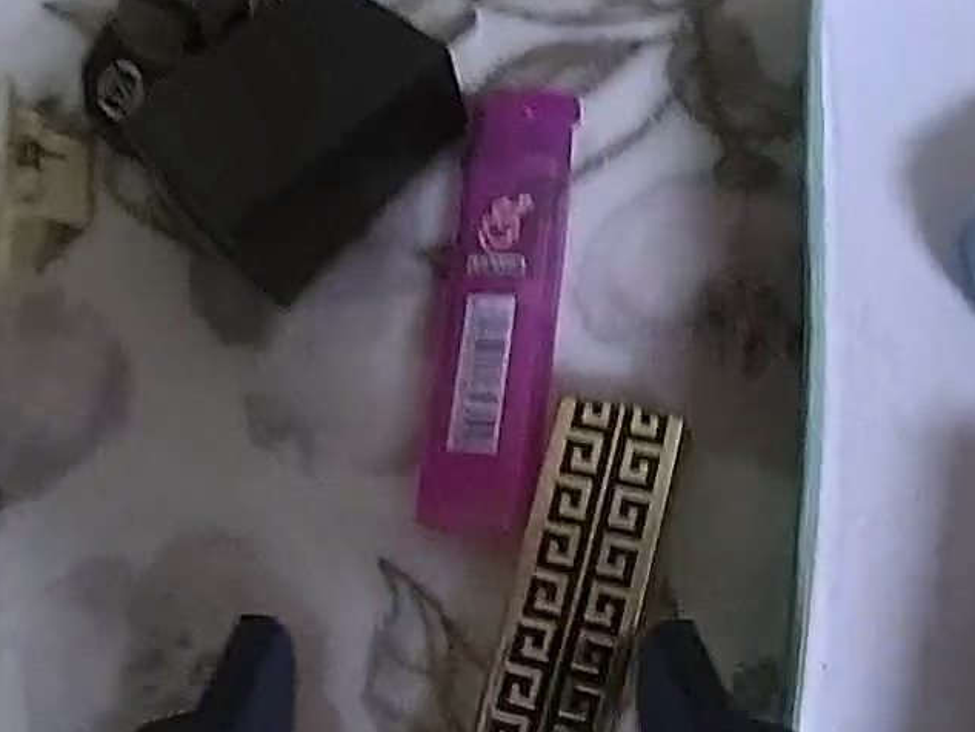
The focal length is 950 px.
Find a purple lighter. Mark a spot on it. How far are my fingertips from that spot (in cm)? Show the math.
Where the fingertips would meet: at (465, 648), depth ≈ 12.9 cm
Purple lighter: at (485, 428), depth ≈ 15.2 cm
Forward = object depth - fingertip depth = 15.2 - 12.9 = 2.3 cm
Right of the fingertips ≈ 0.3 cm
Down from the fingertips ≈ -3.0 cm
Total distance = √(forward² + right² + down²) = √(2.3² + 0.3² + (-3.0)²) = 3.8 cm
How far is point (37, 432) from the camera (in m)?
0.179
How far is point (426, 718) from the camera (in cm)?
14.9
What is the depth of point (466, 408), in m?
0.153
